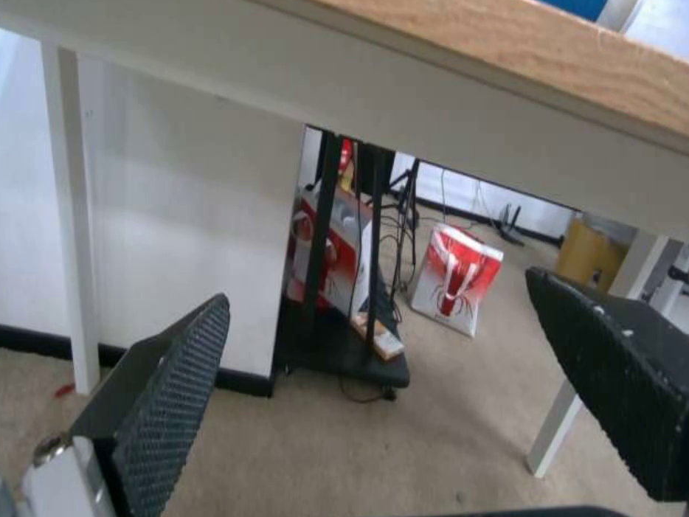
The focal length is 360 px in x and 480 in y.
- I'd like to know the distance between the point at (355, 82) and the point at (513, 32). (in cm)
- approx. 9.6 centimeters
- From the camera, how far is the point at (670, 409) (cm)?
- approx. 6.3 centimeters
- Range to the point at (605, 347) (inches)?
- approx. 3.1 inches
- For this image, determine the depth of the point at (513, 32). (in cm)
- approx. 12.9 centimeters
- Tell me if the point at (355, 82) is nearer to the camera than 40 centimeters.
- yes
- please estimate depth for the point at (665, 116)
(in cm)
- approx. 14.1 centimeters
